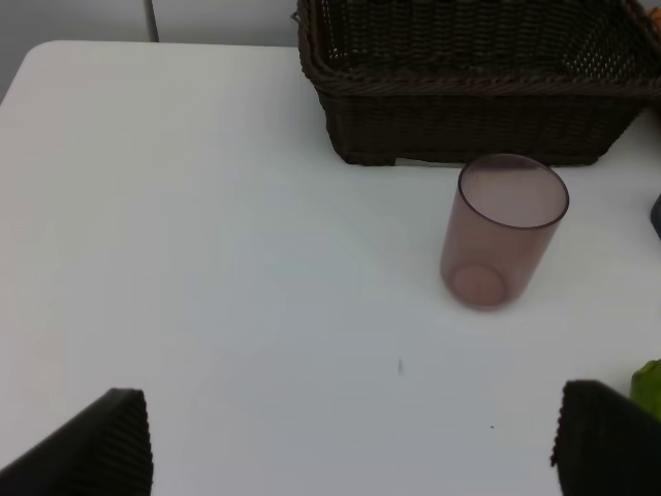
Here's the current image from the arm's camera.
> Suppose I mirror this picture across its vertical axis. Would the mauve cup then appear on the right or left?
left
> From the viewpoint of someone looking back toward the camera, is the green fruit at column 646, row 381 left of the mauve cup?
yes
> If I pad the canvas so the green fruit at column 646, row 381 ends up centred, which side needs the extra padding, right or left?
right
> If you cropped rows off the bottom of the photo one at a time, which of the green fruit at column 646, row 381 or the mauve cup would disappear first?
the green fruit
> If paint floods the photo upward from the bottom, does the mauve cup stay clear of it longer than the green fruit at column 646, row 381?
yes
